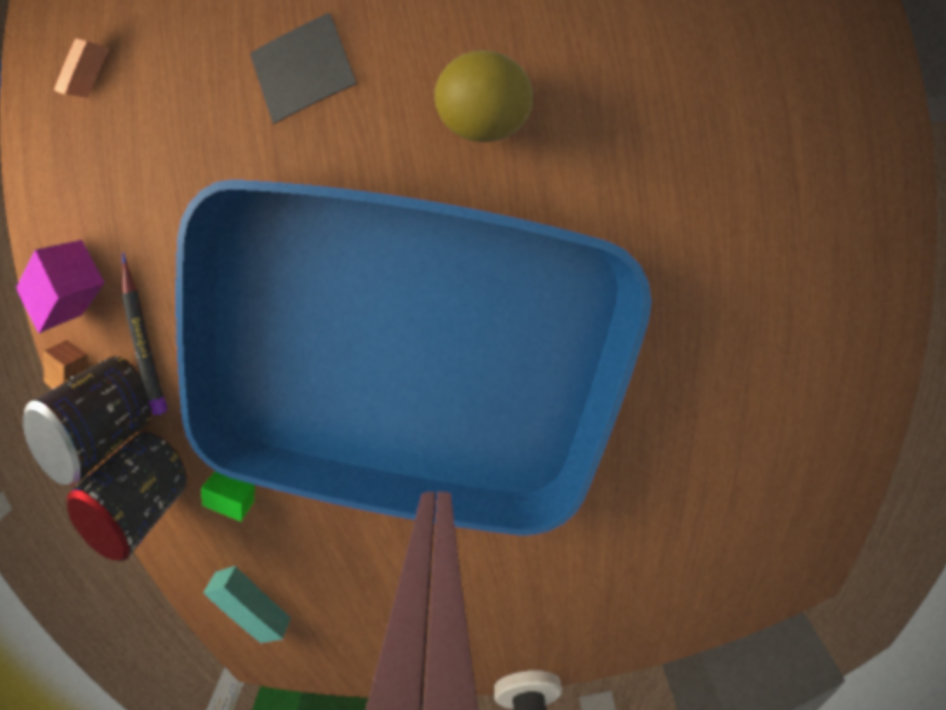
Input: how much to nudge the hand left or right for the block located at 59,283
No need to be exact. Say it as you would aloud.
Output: three hundred eleven millimetres left
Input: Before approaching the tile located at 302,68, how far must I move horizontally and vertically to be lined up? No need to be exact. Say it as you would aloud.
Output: ninety-seven millimetres left, two hundred one millimetres up
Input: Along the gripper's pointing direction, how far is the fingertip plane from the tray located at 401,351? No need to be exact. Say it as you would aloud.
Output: one hundred fifty-nine millimetres
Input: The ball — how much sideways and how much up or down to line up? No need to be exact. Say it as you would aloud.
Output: twenty-one millimetres right, one hundred fifty-seven millimetres up
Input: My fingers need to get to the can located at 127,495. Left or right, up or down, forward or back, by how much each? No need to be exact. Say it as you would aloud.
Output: two hundred fifty-nine millimetres left, ninety-four millimetres down, eighty-four millimetres forward
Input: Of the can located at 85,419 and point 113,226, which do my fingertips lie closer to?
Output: the can located at 85,419
